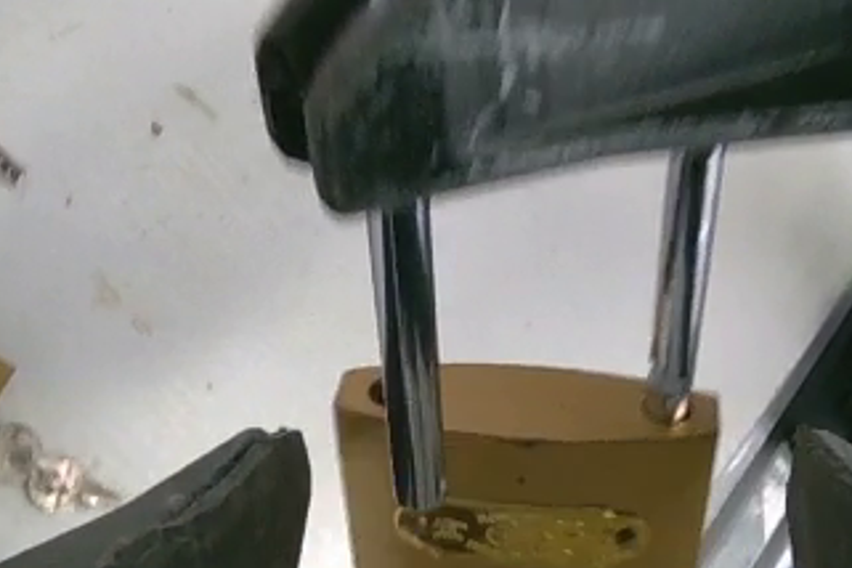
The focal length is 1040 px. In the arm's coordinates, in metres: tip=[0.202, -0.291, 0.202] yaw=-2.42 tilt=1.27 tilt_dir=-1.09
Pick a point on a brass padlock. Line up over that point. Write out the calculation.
Brass padlock: at (526, 500)
Where the gripper would land: (543, 452)
Offset right in the image ≈ -0.003 m
Offset up in the image ≈ -0.008 m
Image right, in the arm's axes = (cos(yaw), sin(yaw)) = (cos(-2.42), sin(-2.42)) = (-0.751, -0.661)
Image up, in the arm's axes = (-sin(yaw), cos(yaw)) = (0.661, -0.751)
Move = offset right * image right + offset up * image up = -0.003 * (-0.751, -0.661) + (-0.008) * (0.661, -0.751) = (-0.003, 0.008) m
New position = tip + move = (0.202, -0.291) + (-0.003, 0.008) = (0.199, -0.283) m
Distance to move = sqrt((-0.003)^2 + 0.008^2) = 0.009 m
Lined up to begin with (within 0.02 m)? 0.009 < 0.02, so yes
